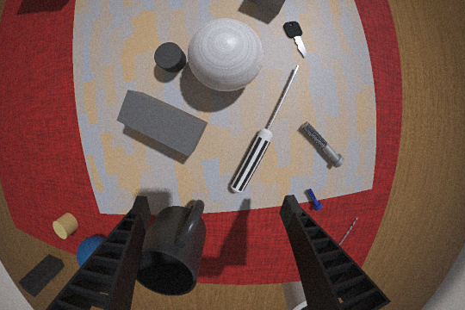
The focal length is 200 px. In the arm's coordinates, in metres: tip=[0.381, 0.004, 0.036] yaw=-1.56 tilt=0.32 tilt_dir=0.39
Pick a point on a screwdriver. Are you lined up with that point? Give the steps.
Screwdriver: pixel (257, 150)
Where the gripper would land: (220, 175)
Offset right in the image ≈ 0.035 m
Offset up in the image ≈ 0.034 m
Image right, in the arm's axes = (cos(yaw), sin(yaw)) = (cos(-1.56), sin(-1.56)) = (0.011, -1.000)
Image up, in the arm's axes = (-sin(yaw), cos(yaw)) = (1.000, 0.011)
Move = offset right * image right + offset up * image up = 0.035 * (0.011, -1.000) + 0.034 * (1.000, 0.011) = (0.034, -0.035) m
Goal = tip + move = (0.381, 0.004) + (0.034, -0.035) = (0.415, -0.031) m
Distance to move = sqrt(0.034^2 + (-0.035)^2) = 0.049 m
Lined up (within 0.02 m)? 0.049 >= 0.02, so no
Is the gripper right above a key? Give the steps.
Key: pixel (295, 35)
Where the gripper would land: (220, 175)
Offset right in the image ≈ 0.081 m
Offset up in the image ≈ 0.161 m
Image right, in the arm's axes = (cos(yaw), sin(yaw)) = (cos(-1.56), sin(-1.56)) = (0.011, -1.000)
Image up, in the arm's axes = (-sin(yaw), cos(yaw)) = (1.000, 0.011)
Move = offset right * image right + offset up * image up = 0.081 * (0.011, -1.000) + 0.161 * (1.000, 0.011) = (0.162, -0.079) m
Goal = tip + move = (0.381, 0.004) + (0.162, -0.079) = (0.543, -0.075) m
Distance to move = sqrt(0.162^2 + (-0.079)^2) = 0.180 m
Lined up (within 0.02 m)? 0.180 >= 0.02, so no
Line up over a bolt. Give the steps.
Bolt: pixel (314, 199)
Where the gripper would land: (220, 175)
Offset right in the image ≈ 0.112 m
Offset up in the image ≈ -0.023 m
Image right, in the arm's axes = (cos(yaw), sin(yaw)) = (cos(-1.56), sin(-1.56)) = (0.011, -1.000)
Image up, in the arm's axes = (-sin(yaw), cos(yaw)) = (1.000, 0.011)
Move = offset right * image right + offset up * image up = 0.112 * (0.011, -1.000) + (-0.023) * (1.000, 0.011) = (-0.022, -0.112) m
Goal = tip + move = (0.381, 0.004) + (-0.022, -0.112) = (0.359, -0.108) m
Distance to move = sqrt((-0.022)^2 + (-0.112)^2) = 0.114 m
Lined up before moving (within 0.02 m)? 0.114 >= 0.02, so no
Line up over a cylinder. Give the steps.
Cylinder: pixel (170, 57)
Where the gripper would land: (220, 175)
Offset right in the image ≈ -0.050 m
Offset up in the image ≈ 0.125 m
Image right, in the arm's axes = (cos(yaw), sin(yaw)) = (cos(-1.56), sin(-1.56)) = (0.011, -1.000)
Image up, in the arm's axes = (-sin(yaw), cos(yaw)) = (1.000, 0.011)
Move = offset right * image right + offset up * image up = -0.050 * (0.011, -1.000) + 0.125 * (1.000, 0.011) = (0.124, 0.051) m
Goal = tip + move = (0.381, 0.004) + (0.124, 0.051) = (0.505, 0.055) m
Distance to move = sqrt(0.124^2 + 0.051^2) = 0.134 m
Lined up before moving (within 0.02 m)? 0.134 >= 0.02, so no
